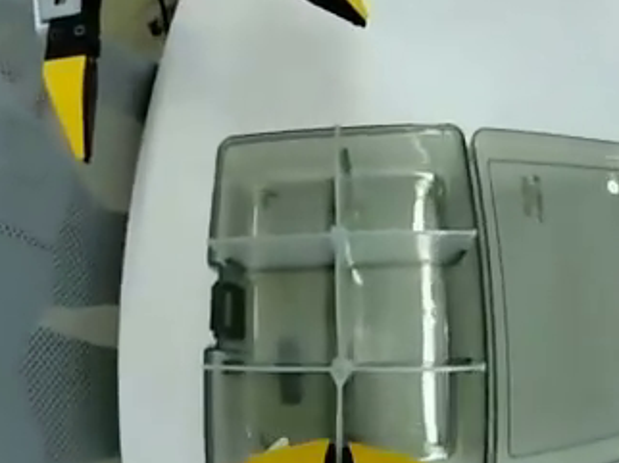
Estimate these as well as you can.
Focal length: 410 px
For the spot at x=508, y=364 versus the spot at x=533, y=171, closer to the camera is the spot at x=508, y=364.
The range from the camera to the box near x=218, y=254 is 6.8in.
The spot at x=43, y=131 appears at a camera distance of 8.8in.
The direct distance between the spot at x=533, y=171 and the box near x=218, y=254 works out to 6.1in.
